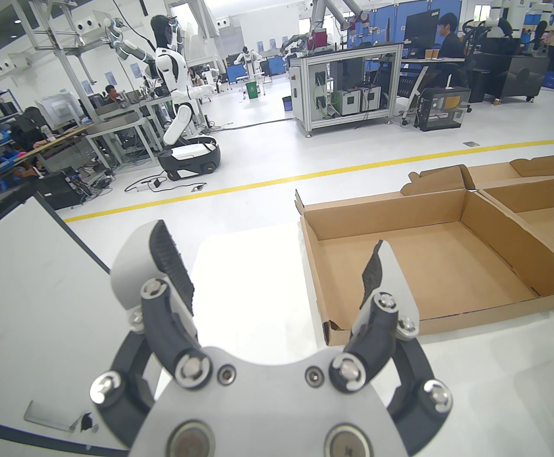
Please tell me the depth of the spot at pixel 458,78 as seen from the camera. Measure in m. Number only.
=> 2.23
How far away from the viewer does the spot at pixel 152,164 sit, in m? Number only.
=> 3.10
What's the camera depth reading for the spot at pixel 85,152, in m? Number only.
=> 3.17
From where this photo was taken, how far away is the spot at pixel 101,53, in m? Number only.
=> 3.54
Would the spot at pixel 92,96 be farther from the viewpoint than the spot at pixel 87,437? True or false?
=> True.
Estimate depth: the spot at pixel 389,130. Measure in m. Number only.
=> 2.58
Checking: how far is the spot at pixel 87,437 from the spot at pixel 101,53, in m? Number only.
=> 5.69
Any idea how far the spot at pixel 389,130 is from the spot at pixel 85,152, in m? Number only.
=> 4.55
